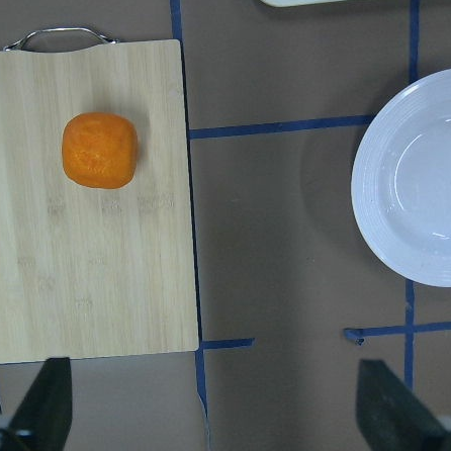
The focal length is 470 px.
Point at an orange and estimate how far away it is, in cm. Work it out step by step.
Position in the image: (100, 140)
Edge pixels: (62, 147), (136, 152)
Size in the image = √((136 - 62)² + (152 - 147)²) = 74 px
Real size ≈ 6.8 cm
Depth = focal length · real size / size in the image = 470 · 6.8 / 74 = 43.2 cm
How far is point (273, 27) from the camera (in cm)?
47.6
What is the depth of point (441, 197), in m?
0.50
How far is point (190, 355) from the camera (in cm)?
53.9
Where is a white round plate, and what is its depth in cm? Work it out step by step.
Position in the image: (422, 182)
Edge pixels: (421, 79), (421, 282)
Size in the image = 282 - 79 = 203 px
Real size ≈ 20.8 cm
Depth = focal length · real size / size in the image = 470 · 20.8 / 203 = 48.2 cm
